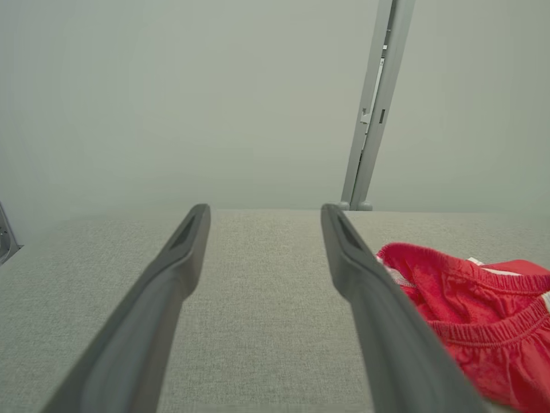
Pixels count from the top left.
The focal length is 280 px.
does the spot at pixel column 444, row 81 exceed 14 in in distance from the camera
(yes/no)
Yes.

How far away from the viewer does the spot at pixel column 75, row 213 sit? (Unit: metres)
~0.743 m.

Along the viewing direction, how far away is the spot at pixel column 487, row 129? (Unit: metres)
~0.755 m.

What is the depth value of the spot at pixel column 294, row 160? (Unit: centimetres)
~74.6 cm.

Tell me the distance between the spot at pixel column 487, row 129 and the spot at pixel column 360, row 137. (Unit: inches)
~13.3 in.

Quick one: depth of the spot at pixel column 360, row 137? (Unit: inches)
~29.0 in.

